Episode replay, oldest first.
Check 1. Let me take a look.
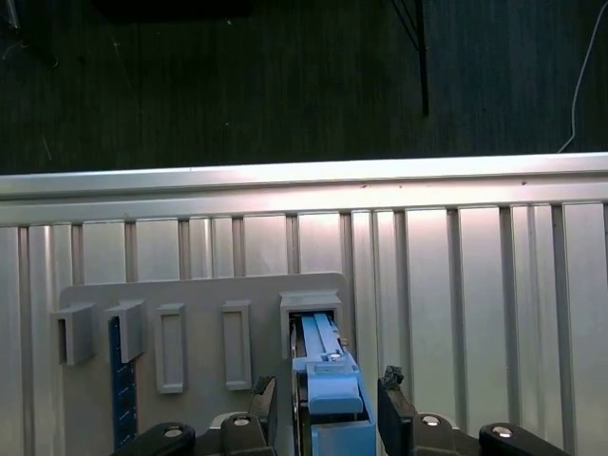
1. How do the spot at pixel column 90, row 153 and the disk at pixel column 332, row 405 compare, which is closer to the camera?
disk at pixel column 332, row 405
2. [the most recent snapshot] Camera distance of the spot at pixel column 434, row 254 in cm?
27.7
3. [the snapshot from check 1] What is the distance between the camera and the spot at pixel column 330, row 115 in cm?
109.5
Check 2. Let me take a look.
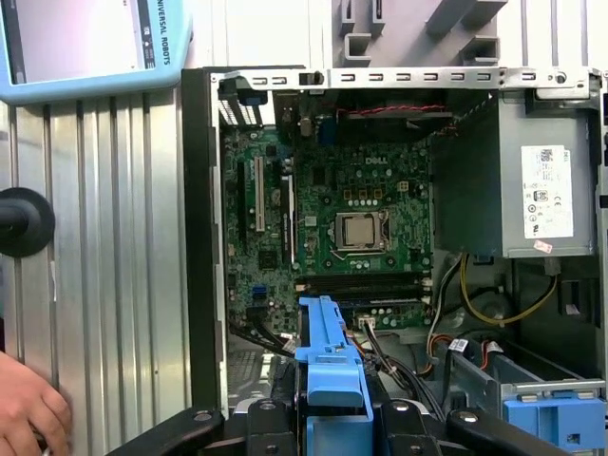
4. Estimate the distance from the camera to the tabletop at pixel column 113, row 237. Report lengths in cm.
45.3
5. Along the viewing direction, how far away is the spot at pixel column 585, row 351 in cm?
33.4
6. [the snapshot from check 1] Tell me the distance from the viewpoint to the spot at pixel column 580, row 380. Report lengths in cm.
27.6
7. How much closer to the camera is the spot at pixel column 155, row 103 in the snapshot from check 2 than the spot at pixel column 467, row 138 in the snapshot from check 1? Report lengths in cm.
65.3
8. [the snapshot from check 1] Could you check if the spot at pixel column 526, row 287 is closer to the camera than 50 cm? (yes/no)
yes
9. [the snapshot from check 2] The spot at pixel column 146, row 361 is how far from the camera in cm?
45.5
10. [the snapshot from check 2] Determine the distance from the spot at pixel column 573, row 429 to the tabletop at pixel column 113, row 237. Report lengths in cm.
49.9
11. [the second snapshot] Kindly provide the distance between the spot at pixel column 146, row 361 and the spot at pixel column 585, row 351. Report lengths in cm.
46.4
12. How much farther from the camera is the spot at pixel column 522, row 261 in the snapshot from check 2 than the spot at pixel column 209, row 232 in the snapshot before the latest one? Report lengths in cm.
17.6
